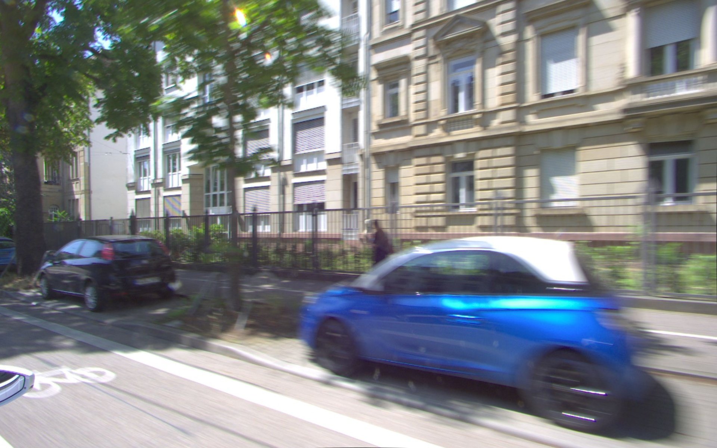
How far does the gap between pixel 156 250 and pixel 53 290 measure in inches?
115

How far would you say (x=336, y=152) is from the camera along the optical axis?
17371 millimetres

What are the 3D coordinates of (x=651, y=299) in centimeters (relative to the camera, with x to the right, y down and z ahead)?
(505, 115, 634)

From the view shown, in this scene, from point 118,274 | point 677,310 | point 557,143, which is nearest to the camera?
point 677,310

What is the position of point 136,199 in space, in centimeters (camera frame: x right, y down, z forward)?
(-1666, -221, 2742)

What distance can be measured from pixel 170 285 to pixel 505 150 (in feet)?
37.3

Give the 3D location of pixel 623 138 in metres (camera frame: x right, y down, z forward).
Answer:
(8.26, -2.77, 11.44)

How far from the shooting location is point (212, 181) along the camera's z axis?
76.7 ft

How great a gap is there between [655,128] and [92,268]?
15.2 m

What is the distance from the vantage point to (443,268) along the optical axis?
362 cm

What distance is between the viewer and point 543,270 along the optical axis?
10.5ft

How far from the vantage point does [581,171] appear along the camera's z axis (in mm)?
12060

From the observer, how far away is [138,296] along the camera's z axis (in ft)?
28.5

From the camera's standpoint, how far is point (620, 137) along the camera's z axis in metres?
11.5

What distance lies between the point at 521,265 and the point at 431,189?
1144cm

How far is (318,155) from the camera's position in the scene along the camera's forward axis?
18.3 metres

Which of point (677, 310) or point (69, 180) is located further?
point (69, 180)

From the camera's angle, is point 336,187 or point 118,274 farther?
point 336,187

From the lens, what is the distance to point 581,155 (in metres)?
12.1

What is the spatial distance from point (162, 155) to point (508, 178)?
2278 cm

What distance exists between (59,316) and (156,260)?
6.23 feet

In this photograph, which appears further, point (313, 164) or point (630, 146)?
point (313, 164)

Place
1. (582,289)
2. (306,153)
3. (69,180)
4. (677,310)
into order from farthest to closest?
1. (69,180)
2. (306,153)
3. (677,310)
4. (582,289)
